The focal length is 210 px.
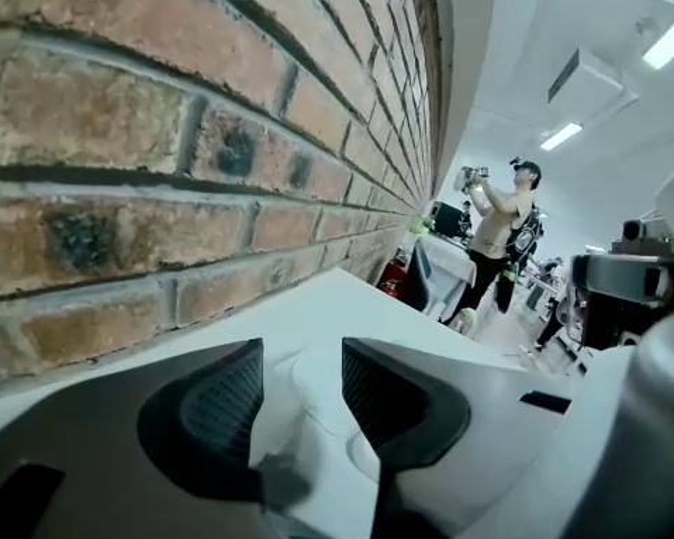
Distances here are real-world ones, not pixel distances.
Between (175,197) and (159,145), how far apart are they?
0.032 metres

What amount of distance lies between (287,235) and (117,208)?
0.165 m

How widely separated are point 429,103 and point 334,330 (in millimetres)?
802

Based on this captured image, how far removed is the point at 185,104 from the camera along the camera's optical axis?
0.238ft

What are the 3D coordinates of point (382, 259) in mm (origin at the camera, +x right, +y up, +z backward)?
(232, 48, -1104)

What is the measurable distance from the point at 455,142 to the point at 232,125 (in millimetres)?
1539

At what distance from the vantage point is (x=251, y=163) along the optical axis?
13.4 cm

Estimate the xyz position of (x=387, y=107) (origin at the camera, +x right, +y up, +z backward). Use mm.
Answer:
(97, 272, -305)

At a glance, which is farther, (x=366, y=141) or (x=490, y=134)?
(x=490, y=134)

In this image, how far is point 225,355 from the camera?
0.078 meters

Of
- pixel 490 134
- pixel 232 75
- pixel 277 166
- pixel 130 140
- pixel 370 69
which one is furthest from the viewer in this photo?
pixel 490 134

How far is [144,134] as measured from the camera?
63 millimetres

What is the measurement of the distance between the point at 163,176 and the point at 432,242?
1.884 meters

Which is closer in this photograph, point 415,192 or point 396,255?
point 415,192

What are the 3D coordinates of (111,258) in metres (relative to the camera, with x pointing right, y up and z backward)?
(-0.119, 0.001, -0.077)

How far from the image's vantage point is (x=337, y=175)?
0.847ft

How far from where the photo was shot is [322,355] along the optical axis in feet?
0.720

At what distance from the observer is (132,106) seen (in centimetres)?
5.1

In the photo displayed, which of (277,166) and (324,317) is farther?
(324,317)

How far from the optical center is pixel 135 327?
0.353 feet

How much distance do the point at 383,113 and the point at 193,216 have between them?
1.112 feet

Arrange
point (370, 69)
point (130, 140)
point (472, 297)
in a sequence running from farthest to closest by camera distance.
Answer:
point (472, 297) > point (370, 69) > point (130, 140)

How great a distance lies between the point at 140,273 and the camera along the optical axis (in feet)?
0.317
